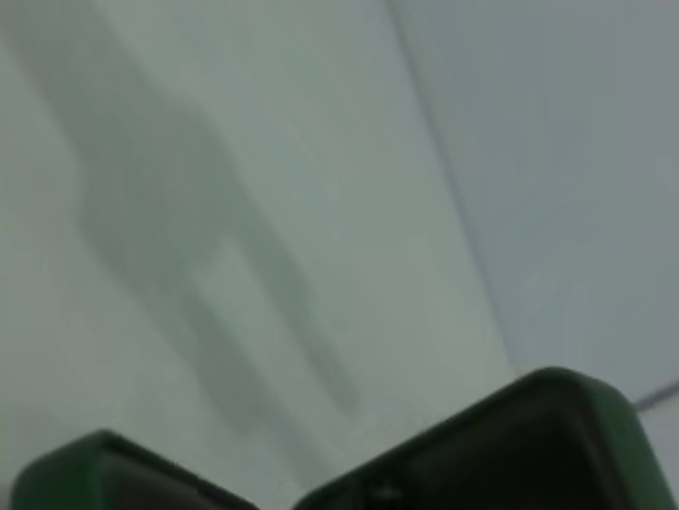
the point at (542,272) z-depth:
19.1 inches
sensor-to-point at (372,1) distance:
21.1 inches
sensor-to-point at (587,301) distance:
18.6 inches
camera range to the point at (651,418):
17.9 inches
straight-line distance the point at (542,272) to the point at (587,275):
0.6 inches
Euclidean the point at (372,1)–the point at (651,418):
7.3 inches
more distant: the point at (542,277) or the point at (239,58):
the point at (542,277)
